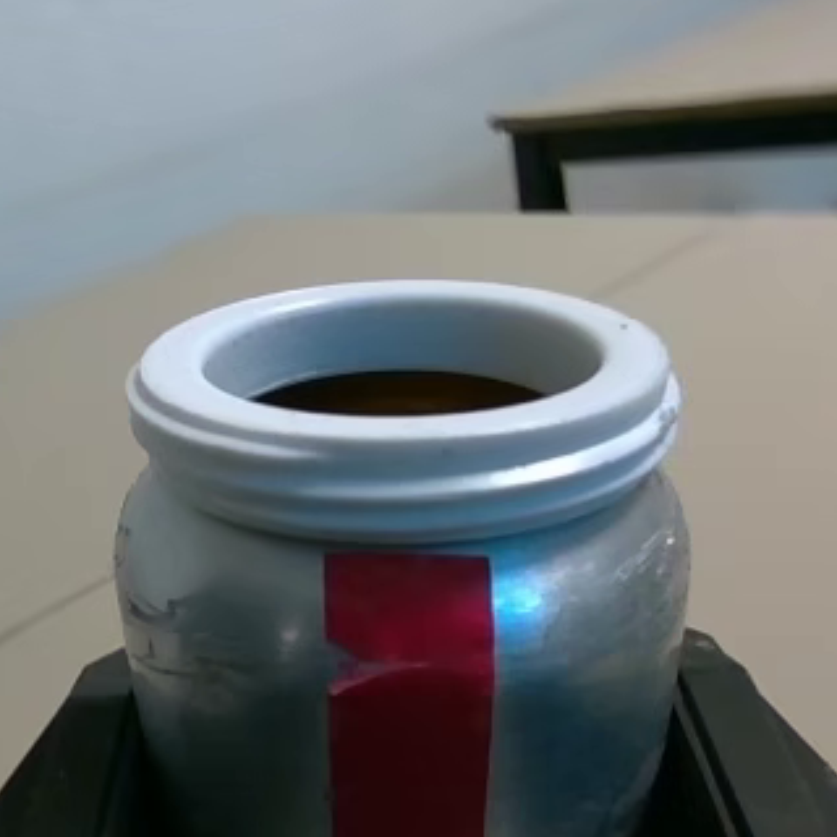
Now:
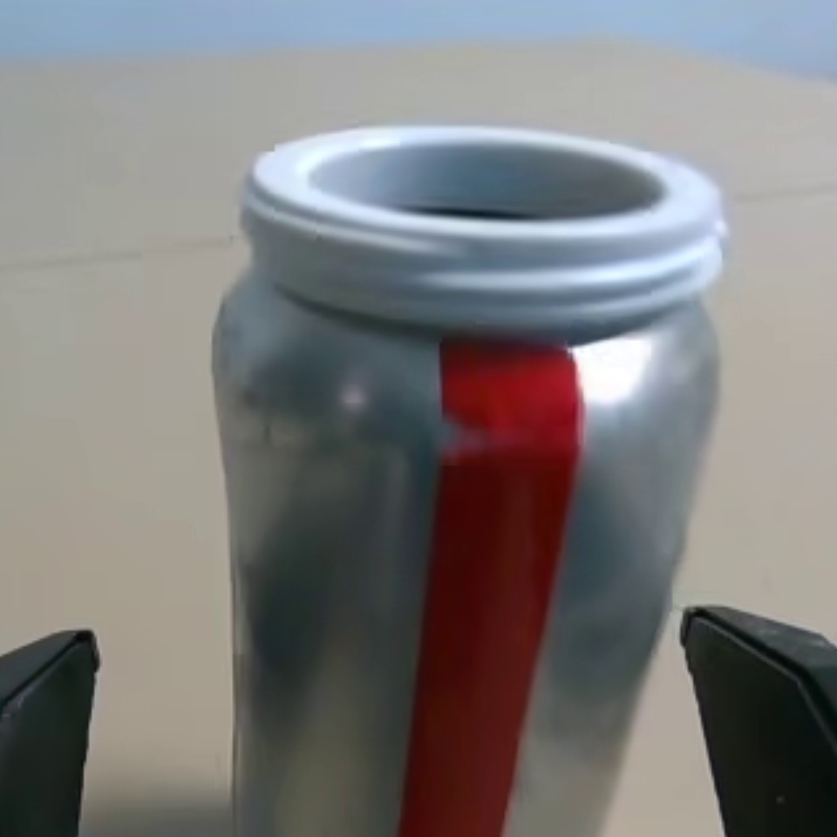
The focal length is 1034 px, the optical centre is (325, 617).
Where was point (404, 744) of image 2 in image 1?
moved
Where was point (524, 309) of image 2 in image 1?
moved
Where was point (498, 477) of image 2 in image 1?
moved
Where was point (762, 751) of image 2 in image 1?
on the gripper
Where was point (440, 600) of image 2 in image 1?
moved
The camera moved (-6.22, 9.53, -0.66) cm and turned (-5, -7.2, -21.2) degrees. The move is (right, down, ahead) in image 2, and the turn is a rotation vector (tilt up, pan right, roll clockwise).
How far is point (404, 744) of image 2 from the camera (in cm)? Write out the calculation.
Match in image 1: it moved, so can't triangulate
Estimated depth ≈ 9.9 cm
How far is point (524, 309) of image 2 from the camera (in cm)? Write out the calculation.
Match in image 1: it moved, so can't triangulate
Estimated depth ≈ 8.2 cm
